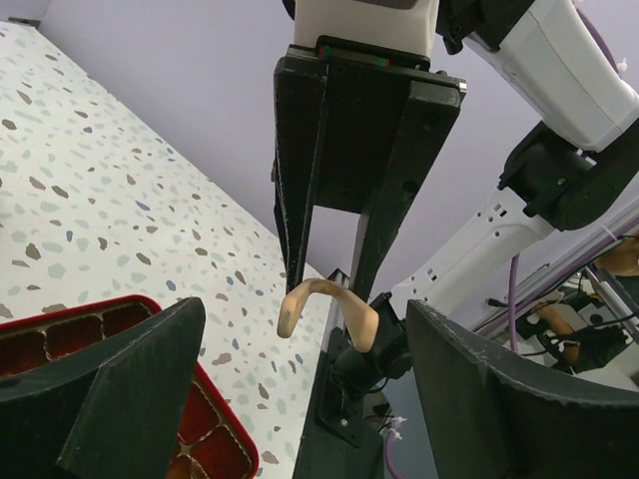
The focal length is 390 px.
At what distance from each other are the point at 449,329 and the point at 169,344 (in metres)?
0.079

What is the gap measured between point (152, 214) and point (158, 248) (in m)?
0.069

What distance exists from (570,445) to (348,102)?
0.501 feet

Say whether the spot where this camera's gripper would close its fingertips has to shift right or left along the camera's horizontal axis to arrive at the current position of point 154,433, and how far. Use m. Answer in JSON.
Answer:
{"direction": "left", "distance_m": 0.037}

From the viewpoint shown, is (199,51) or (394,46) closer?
(394,46)

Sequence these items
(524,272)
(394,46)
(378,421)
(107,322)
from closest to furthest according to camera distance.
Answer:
(394,46) → (107,322) → (378,421) → (524,272)

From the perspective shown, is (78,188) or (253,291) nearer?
(78,188)

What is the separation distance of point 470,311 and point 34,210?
74.5 cm

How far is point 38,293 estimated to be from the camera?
34.2 cm

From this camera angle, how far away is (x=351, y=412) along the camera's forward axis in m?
0.512

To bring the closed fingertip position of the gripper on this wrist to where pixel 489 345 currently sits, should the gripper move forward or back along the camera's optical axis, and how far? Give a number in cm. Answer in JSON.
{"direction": "back", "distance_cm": 5.2}

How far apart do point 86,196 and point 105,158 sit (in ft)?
0.341

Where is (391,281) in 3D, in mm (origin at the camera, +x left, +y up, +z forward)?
(-140, -83, 825)

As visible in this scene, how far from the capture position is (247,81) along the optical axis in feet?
2.313

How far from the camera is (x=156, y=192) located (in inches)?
22.83

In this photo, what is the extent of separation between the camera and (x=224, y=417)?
0.322m

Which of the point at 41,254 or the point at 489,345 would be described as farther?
the point at 41,254

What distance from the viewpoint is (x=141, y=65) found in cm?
71.7

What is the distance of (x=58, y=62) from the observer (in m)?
0.642

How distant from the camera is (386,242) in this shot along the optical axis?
0.188 metres

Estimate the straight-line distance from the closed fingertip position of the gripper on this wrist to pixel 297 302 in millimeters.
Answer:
33

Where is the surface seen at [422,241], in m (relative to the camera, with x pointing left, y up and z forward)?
(-0.195, 0.001, 0.784)

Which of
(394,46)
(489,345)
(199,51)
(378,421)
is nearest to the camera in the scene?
(489,345)

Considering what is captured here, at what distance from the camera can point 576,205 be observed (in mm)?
375

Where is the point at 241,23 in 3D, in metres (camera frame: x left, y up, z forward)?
(0.148, 0.382, 0.672)

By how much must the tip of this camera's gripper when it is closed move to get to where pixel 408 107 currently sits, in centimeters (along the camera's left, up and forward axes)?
(-4.2, 8.0, 1.2)

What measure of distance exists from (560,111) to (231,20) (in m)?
0.576
